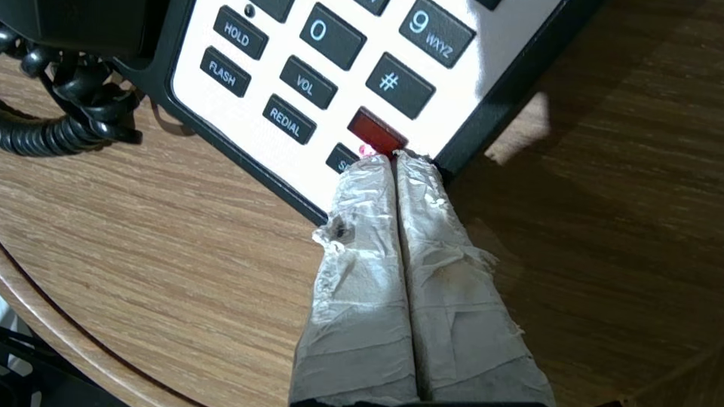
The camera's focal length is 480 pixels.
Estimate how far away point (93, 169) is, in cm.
19.7
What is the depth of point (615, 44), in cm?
12.3
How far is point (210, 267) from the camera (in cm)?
19.4
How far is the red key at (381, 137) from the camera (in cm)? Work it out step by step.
Actual span ≈ 1.3 cm
Edges: (354, 117), (397, 149)
Span in the image = √((397 - 354)² + (149 - 117)²) = 54 px
Depth = focal length × actual span / span in the image = 480 × 1.3 / 54 = 11.6 cm
